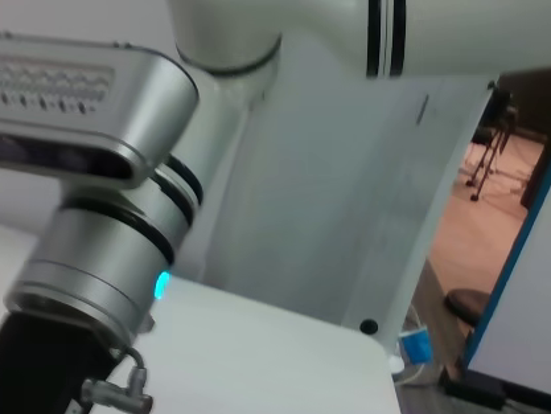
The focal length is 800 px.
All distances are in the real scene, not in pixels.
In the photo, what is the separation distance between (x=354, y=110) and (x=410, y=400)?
155.4cm

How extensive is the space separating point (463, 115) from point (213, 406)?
1.19 metres

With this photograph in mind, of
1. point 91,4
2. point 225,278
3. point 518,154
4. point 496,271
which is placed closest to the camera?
point 91,4

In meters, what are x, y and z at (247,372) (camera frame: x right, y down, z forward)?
(-0.022, 0.134, 0.646)

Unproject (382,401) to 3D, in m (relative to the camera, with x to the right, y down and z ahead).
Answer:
(0.090, 0.163, 0.673)

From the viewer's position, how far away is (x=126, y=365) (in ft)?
1.96

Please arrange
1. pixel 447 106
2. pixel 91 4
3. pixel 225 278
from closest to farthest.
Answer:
pixel 91 4, pixel 225 278, pixel 447 106

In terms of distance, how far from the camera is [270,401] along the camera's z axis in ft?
2.02

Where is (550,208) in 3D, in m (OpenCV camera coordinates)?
(0.730, 0.005, 2.186)

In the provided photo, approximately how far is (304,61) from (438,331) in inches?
81.76

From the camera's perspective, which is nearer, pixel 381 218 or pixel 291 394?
pixel 291 394

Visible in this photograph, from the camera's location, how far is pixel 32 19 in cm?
73.7

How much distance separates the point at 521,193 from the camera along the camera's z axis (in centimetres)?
515.1

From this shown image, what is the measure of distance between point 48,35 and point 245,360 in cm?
34.8

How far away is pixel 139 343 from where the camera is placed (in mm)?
635

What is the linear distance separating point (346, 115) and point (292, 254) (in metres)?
0.16

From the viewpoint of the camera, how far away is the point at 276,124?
2.663 feet

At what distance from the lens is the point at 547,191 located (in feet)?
7.12

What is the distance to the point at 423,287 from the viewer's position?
3.07 metres

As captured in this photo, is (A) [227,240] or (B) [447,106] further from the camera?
(B) [447,106]

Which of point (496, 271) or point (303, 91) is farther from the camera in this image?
point (496, 271)

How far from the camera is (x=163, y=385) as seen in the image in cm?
58.7
